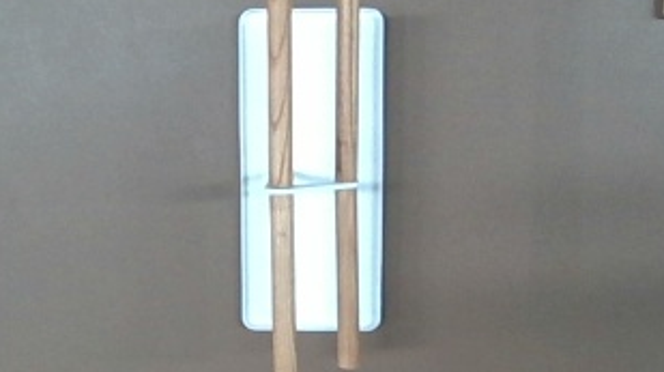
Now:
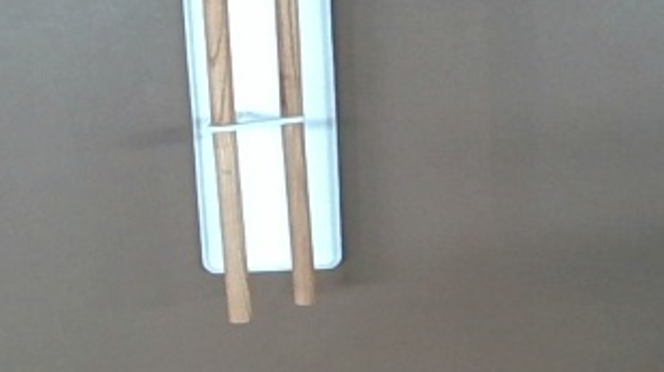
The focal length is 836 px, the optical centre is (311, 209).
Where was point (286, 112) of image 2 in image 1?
[341, 178]
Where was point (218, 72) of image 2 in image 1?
[279, 136]
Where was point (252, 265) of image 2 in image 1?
[298, 326]
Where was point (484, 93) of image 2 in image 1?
[529, 165]
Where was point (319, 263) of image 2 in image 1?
[362, 325]
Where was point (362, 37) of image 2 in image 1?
[412, 105]
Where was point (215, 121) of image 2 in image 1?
[273, 184]
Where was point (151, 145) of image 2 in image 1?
[198, 199]
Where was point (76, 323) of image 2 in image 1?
out of view
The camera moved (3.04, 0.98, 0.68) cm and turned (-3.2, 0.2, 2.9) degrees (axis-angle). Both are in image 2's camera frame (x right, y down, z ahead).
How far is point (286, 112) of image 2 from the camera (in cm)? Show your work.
Match in image 1: (341, 178)
Lens distortion: small
With the camera's turn undone = (341, 178) rotated by (3.2, -0.2, -2.9) degrees = (335, 130)
Parallax in x = 335 - 286 = 49 px
Pixels from centre = 335 - 311 = 24 px
Depth = (focal length × move right - pixels from centre × move ahead) / parallax = (836 × 3.04 - 24 × 0.68) / 49 = (2541.44 - 16.32) / 49 = 2525.12 / 49 = 51.5 cm
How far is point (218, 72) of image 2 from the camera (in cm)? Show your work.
Match in image 1: (279, 136)
Lens distortion: small
With the camera's turn undone = (279, 136) rotated by (3.2, -0.2, -2.9) degrees = (271, 90)
Parallax in x = 271 - 218 = 53 px
Pixels from centre = 271 - 311 = -40 px
Depth = (focal length × move right - pixels from centre × move ahead) / parallax = (836 × 3.04 - (-40) × 0.68) / 53 = (2541.44 - (-27.2)) / 53 = 2568.64 / 53 = 48.5 cm
